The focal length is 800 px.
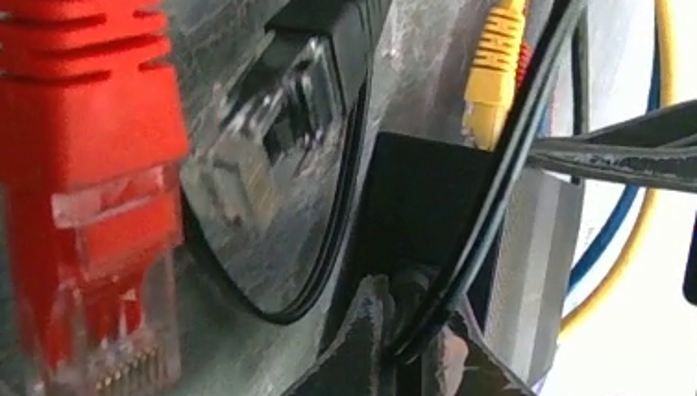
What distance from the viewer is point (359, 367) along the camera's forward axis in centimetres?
9.9

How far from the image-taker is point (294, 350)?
0.151 meters

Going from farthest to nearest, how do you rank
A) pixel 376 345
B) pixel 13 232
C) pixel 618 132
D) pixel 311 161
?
pixel 618 132 > pixel 311 161 > pixel 376 345 > pixel 13 232

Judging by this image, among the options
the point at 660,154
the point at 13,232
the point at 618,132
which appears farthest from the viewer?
the point at 618,132

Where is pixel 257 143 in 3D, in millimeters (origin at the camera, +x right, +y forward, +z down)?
(-11, 102, -7)

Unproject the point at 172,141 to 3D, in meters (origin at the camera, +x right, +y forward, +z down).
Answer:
(-0.015, 0.072, -0.005)

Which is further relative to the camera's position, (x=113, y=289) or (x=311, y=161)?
(x=311, y=161)

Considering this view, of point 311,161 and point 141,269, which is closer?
point 141,269

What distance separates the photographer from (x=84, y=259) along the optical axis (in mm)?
66

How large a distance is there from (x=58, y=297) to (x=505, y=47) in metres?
0.139

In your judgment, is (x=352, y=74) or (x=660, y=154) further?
(x=660, y=154)

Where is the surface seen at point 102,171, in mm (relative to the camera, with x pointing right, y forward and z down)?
(-19, 65, -2)

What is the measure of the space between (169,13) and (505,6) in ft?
0.362

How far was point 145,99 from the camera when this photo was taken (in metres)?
0.067

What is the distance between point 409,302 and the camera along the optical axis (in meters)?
0.127

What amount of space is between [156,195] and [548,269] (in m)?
0.162

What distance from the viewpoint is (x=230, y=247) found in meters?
0.118

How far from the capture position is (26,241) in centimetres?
6.5

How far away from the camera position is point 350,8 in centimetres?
10.9

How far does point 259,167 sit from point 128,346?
3.7 cm

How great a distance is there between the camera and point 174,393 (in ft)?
0.378

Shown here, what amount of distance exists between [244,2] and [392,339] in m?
0.050
